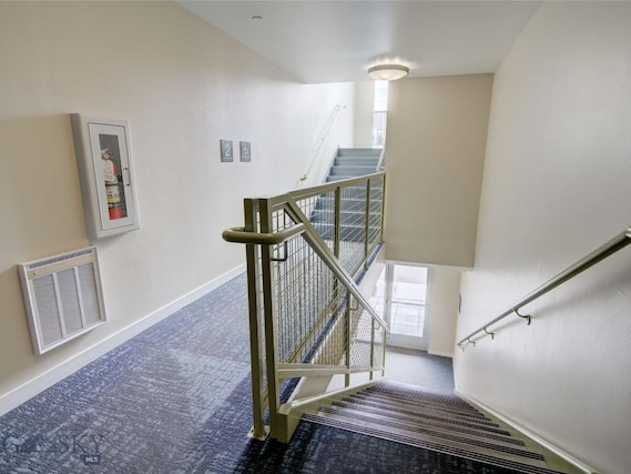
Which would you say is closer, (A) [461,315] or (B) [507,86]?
(B) [507,86]

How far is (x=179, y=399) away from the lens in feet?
6.24

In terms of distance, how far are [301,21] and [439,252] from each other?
11.3 feet

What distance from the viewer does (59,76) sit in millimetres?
1909

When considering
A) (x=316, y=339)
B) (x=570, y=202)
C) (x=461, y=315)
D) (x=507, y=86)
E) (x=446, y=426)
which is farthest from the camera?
(x=461, y=315)

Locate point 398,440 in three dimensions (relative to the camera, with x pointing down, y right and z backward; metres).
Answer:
(0.89, 0.37, -1.50)

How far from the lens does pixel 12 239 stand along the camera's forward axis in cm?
177

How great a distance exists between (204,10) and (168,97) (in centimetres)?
75

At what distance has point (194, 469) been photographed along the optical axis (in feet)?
4.75

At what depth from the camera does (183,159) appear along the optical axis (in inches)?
113

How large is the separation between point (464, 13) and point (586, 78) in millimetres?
1474

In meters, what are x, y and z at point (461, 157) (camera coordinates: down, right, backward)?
(-1.06, 1.94, -4.50)

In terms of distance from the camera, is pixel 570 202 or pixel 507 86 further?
pixel 507 86

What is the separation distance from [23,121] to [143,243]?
1035 mm

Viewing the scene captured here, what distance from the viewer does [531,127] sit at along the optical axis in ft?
7.75

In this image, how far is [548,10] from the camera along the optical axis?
2199mm

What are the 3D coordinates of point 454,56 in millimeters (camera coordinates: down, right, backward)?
(-1888, 1451, -3559)

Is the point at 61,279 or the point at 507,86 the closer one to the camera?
the point at 61,279

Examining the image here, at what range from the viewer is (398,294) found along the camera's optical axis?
7.11 meters

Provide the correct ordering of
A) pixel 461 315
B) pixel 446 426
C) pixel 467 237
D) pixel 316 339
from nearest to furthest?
pixel 446 426 < pixel 316 339 < pixel 467 237 < pixel 461 315

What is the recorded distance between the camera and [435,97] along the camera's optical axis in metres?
4.50

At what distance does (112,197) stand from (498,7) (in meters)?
3.02

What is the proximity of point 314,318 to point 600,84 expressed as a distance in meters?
1.84
